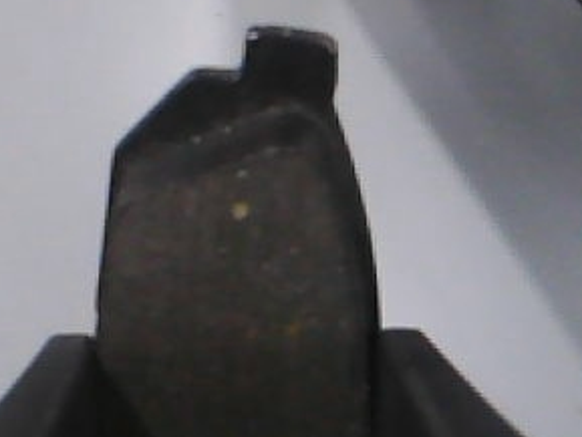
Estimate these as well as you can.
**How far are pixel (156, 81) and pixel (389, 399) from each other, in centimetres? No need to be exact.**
159 centimeters

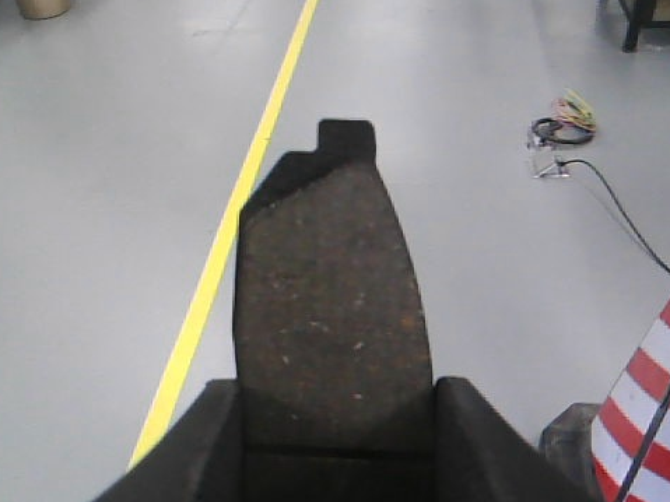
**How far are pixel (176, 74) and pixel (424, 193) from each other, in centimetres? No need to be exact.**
128 centimeters

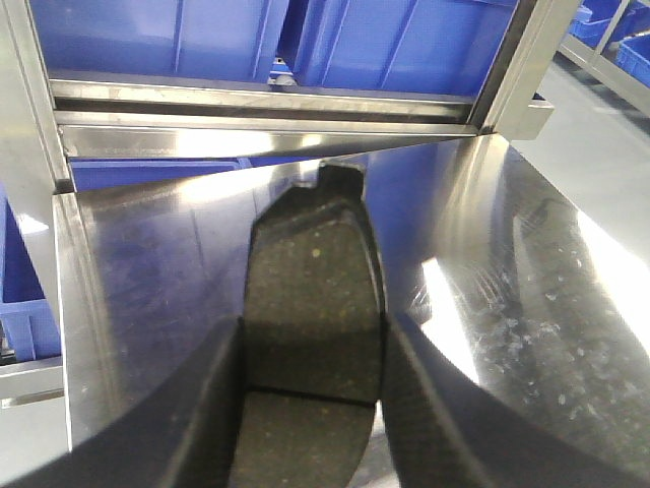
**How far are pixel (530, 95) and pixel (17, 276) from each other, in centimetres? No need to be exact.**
90 centimeters

